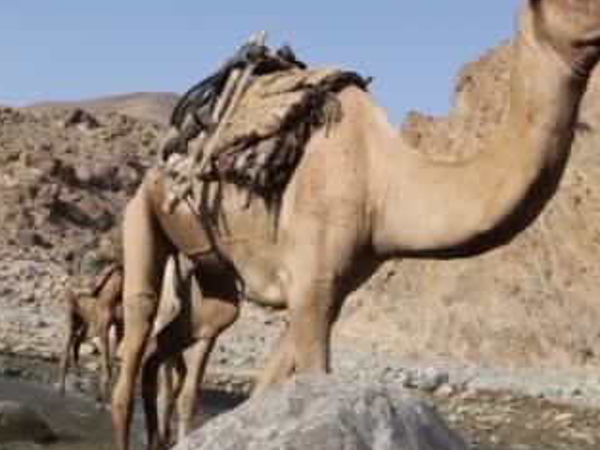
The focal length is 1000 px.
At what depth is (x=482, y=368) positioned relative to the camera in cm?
1625

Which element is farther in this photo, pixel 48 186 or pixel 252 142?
pixel 48 186

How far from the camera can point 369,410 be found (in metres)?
2.61

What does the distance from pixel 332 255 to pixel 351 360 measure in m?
12.8

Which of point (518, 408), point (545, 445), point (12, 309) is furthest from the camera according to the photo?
point (12, 309)

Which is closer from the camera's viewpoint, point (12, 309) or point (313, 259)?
point (313, 259)

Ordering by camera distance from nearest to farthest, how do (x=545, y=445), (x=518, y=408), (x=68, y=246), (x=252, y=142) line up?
(x=252, y=142)
(x=545, y=445)
(x=518, y=408)
(x=68, y=246)

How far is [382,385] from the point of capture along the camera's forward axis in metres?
2.78

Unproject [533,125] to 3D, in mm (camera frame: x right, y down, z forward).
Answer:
(902, -386, 3867)

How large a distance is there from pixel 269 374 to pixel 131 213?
1939 millimetres

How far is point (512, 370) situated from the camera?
16.2m

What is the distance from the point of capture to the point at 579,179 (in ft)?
67.6

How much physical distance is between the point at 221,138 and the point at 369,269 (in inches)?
40.8

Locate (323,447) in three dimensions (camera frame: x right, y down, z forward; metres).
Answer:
(0.05, 0.53, 2.42)

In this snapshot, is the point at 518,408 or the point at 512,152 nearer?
the point at 512,152

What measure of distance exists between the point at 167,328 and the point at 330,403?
11.9 ft

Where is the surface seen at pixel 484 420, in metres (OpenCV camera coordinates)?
(2.16, 2.29, 11.88)

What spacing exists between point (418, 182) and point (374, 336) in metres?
14.9

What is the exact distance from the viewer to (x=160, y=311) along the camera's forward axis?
6176 mm

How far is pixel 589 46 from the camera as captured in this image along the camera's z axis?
12.6 ft

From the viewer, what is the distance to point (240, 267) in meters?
4.85

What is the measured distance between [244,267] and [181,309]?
4.53 feet

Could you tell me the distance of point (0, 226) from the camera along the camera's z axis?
2995 cm
